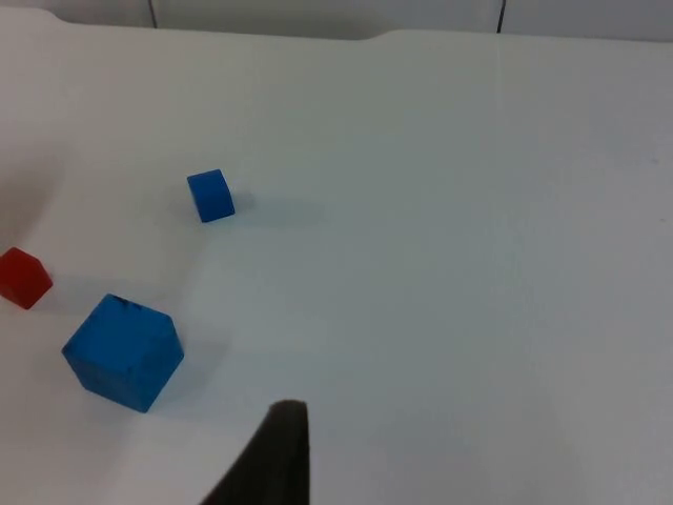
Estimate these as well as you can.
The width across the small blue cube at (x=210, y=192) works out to 2.9cm.
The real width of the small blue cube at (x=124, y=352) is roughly 6.5cm.
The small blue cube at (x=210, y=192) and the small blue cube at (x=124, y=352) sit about 16.9cm from each other.
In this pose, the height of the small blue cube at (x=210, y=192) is 3.0cm.
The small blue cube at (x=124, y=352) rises 4.9cm from the work surface.
